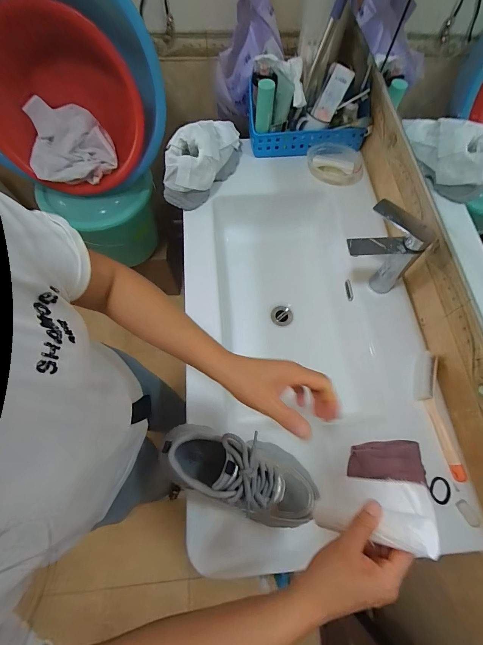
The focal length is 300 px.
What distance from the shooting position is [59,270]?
0.309 meters

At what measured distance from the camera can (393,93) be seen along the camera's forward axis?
72.8 cm

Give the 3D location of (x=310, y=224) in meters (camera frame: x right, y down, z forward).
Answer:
(0.195, -0.277, 0.855)

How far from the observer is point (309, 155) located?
33.27 inches

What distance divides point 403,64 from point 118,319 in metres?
0.895

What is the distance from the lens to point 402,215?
56.4cm

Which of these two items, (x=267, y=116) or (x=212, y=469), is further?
(x=267, y=116)

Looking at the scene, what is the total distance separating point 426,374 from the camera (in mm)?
608

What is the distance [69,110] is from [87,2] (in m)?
0.241

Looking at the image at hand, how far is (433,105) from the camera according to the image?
3.187 ft

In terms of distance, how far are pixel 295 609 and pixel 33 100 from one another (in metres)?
1.094

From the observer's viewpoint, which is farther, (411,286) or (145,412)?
(411,286)

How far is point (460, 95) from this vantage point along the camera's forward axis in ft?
2.904

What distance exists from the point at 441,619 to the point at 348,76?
121.7 cm

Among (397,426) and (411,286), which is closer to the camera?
(397,426)

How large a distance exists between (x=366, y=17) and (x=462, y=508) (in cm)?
110.1

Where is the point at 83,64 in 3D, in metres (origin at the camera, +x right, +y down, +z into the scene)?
(-0.361, -0.588, 0.694)

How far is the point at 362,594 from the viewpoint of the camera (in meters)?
0.275

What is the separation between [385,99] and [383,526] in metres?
0.869

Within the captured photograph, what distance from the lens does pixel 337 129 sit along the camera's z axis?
31.96 inches

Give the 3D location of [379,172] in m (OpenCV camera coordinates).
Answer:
(0.362, -0.391, 0.795)

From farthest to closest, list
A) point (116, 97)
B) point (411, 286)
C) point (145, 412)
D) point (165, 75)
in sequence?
1. point (165, 75)
2. point (116, 97)
3. point (411, 286)
4. point (145, 412)

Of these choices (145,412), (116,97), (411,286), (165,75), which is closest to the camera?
(145,412)
